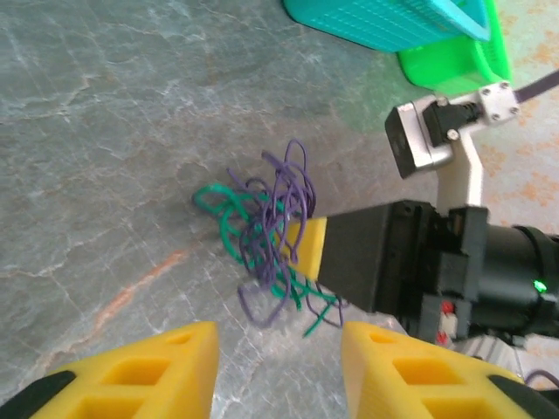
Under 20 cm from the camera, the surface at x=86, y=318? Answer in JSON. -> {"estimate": true}
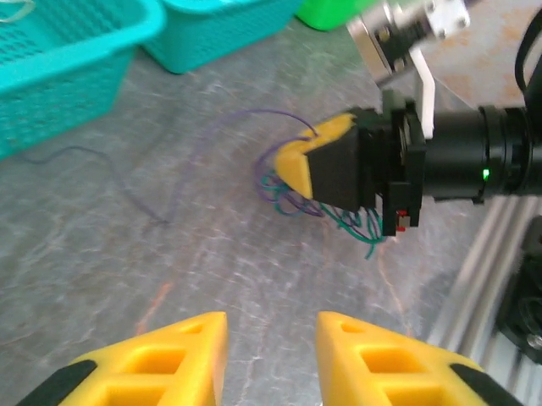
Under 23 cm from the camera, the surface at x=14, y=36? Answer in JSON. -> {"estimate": false}
